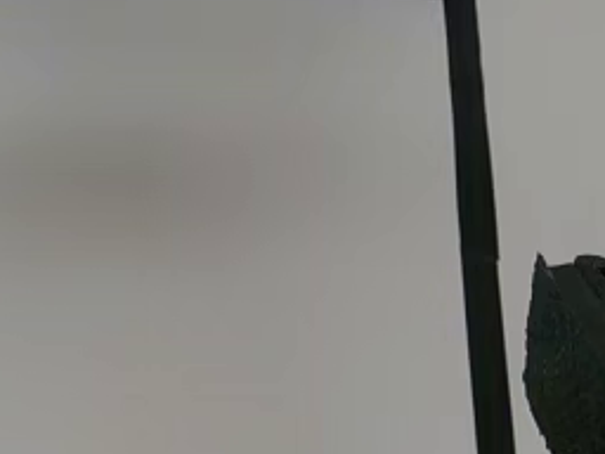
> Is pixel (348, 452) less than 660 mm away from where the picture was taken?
yes
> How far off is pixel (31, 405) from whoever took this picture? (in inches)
17.0 in
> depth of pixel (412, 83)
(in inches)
20.3 in
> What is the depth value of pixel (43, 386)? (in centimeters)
43.7 cm
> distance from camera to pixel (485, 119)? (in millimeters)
508 mm
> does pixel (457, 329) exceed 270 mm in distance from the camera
yes
